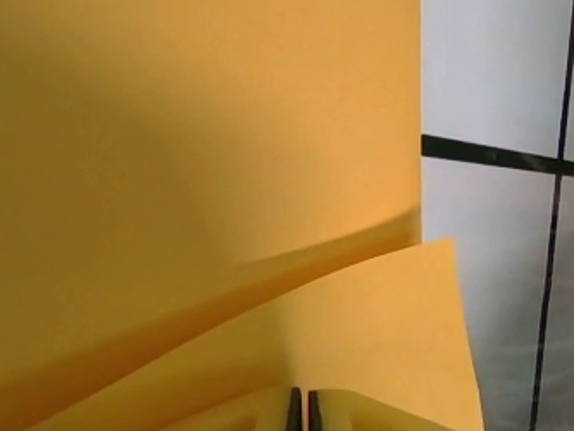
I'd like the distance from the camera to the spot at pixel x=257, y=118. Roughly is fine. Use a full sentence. Along the camera's viewing axis, the spot at pixel x=257, y=118 is 0.09 m out.
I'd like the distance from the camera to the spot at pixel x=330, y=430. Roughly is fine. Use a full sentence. Along the camera's viewing axis, the spot at pixel x=330, y=430 is 0.08 m out.
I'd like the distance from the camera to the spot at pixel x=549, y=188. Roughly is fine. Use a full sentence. Along the camera's viewing axis, the spot at pixel x=549, y=188 is 0.17 m out.
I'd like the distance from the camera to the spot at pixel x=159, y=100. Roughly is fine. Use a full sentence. Along the camera's viewing axis, the spot at pixel x=159, y=100 is 0.08 m out.
